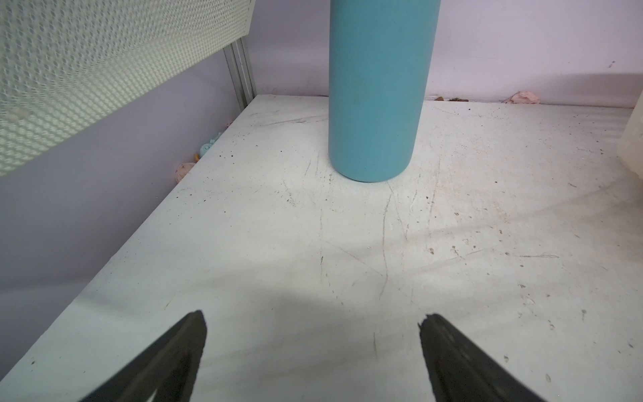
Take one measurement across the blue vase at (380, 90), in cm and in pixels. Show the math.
True size ~ 8.8 cm
Endpoints: (329, 89), (424, 91)
Apparent size = sqrt((424 - 329)**2 + (91 - 89)**2) = 95 px
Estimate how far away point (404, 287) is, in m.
0.184
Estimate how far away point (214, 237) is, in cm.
23.2
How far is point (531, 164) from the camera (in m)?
0.265
